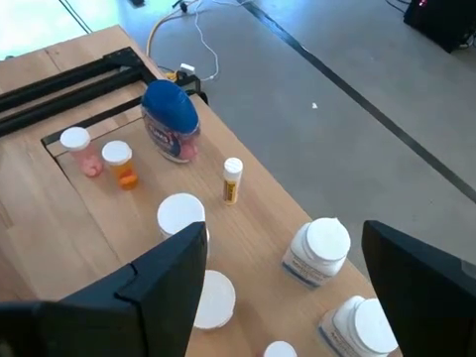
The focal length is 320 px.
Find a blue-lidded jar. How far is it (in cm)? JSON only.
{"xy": [171, 118], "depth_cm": 32.3}
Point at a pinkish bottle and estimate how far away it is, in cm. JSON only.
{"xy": [77, 149], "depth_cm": 32.0}
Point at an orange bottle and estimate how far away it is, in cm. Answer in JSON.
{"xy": [119, 163], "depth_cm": 32.0}
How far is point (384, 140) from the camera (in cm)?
179.2
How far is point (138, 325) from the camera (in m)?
0.06
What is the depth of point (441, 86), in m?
2.10
